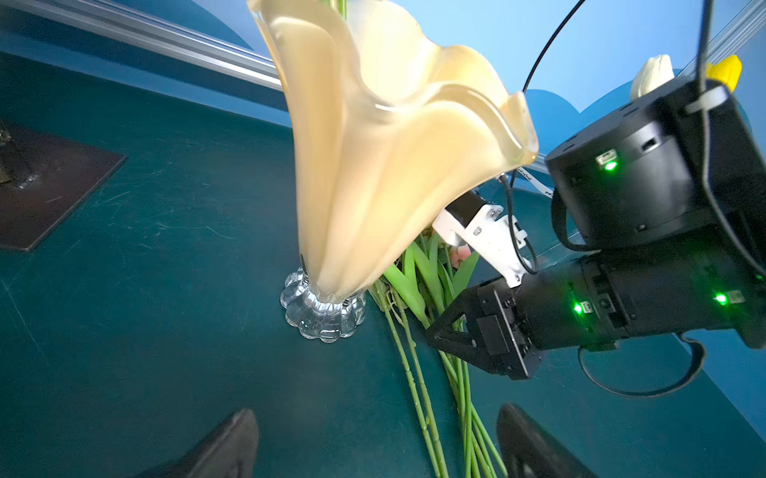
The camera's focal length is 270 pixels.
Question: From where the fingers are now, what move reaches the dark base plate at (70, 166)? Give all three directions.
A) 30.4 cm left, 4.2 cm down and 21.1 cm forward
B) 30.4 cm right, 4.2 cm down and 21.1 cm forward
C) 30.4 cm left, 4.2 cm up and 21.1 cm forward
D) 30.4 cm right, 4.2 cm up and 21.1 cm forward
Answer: C

